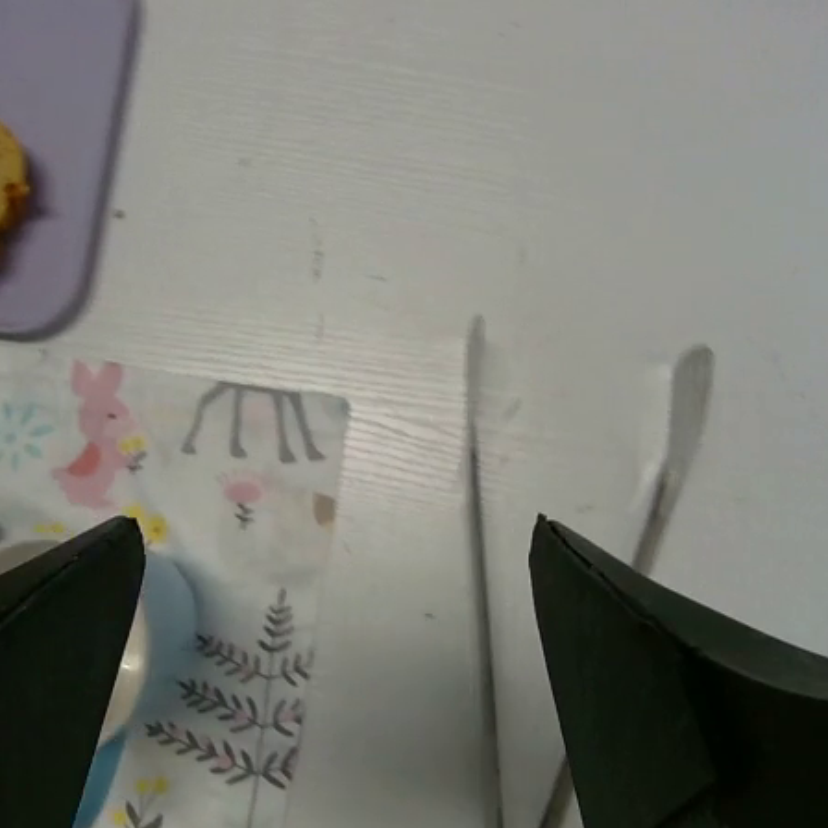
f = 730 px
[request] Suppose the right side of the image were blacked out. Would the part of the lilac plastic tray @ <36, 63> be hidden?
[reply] no
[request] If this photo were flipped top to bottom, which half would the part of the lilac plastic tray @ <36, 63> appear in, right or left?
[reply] left
